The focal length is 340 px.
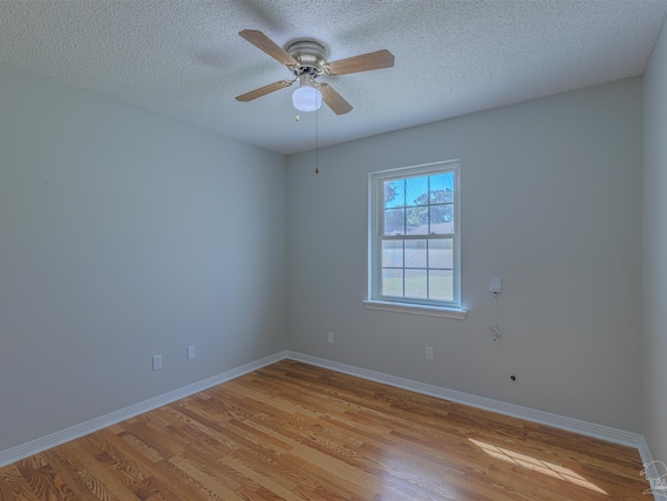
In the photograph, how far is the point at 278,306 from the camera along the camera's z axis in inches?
163

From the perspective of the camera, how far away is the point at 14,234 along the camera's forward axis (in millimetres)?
2165

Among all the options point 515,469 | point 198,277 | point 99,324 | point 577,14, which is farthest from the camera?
point 198,277

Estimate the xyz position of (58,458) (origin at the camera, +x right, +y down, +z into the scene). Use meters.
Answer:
(-1.76, 1.32, 2.17)

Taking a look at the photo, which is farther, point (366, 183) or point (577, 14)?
point (366, 183)

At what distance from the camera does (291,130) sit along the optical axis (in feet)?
11.0

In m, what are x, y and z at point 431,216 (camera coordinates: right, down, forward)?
(0.93, -0.32, 3.25)

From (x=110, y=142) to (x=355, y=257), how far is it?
2.39 metres

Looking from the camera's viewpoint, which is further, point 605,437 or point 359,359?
point 359,359

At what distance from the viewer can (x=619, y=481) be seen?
1950 mm

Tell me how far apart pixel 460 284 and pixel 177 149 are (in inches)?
110

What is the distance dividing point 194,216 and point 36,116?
1.29 m

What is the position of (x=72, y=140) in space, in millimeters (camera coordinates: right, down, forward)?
(-1875, -790, 2436)

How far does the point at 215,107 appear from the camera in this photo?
2.81m

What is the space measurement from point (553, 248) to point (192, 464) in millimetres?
2896

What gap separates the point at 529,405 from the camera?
2.68 metres

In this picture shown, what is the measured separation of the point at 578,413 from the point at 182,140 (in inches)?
153

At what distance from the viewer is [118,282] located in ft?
8.79

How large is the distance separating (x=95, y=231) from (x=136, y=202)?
391 mm

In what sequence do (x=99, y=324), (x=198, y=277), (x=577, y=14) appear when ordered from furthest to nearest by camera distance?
(x=198, y=277) > (x=99, y=324) > (x=577, y=14)

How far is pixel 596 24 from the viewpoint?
1784mm

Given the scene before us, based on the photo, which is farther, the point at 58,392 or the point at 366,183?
the point at 366,183

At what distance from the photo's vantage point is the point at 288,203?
4.21 metres
